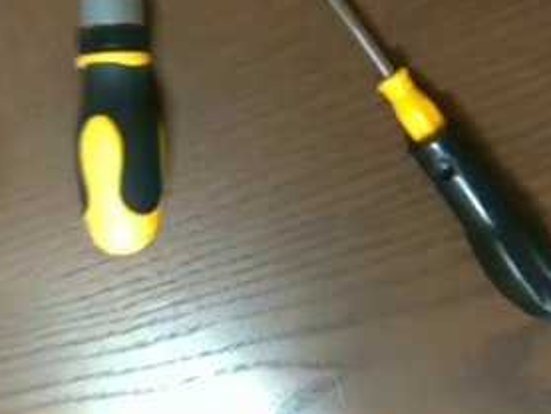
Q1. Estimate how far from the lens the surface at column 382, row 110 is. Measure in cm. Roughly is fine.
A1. Approx. 24 centimeters.

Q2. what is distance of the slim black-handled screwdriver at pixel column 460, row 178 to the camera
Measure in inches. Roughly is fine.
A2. Approx. 9 inches.

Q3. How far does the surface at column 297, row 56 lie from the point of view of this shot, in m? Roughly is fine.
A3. Approx. 0.23 meters.

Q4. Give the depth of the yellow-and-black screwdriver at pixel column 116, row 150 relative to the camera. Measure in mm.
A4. Approx. 202 millimeters.

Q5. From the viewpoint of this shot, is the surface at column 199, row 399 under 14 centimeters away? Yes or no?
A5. No.

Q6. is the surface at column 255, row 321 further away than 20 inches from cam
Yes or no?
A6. No.

